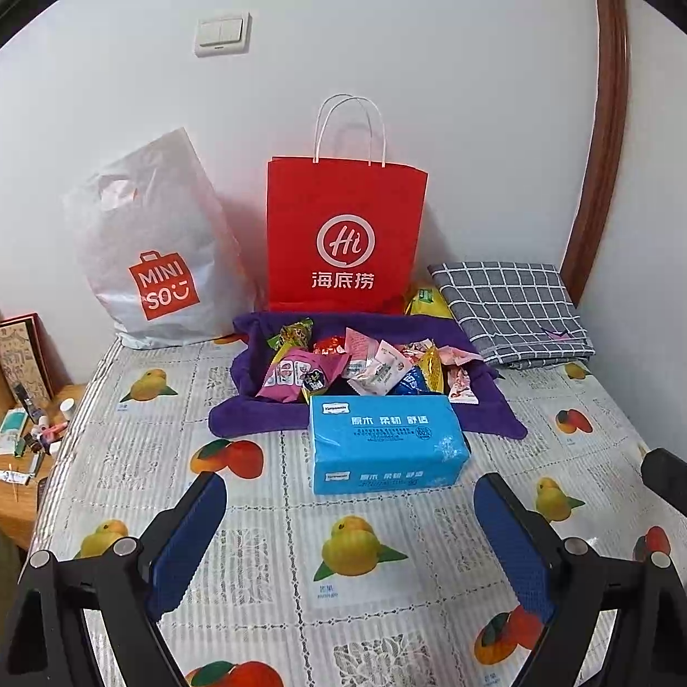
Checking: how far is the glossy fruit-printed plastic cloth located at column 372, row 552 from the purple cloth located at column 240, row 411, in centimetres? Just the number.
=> 20.2
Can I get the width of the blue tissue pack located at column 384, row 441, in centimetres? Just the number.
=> 10.1
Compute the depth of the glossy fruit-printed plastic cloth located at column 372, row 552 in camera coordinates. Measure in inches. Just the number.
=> 11.3
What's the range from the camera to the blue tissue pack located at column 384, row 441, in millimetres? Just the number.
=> 316
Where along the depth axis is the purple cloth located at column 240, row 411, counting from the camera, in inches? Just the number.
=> 14.2
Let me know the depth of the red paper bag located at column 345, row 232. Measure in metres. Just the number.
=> 0.453
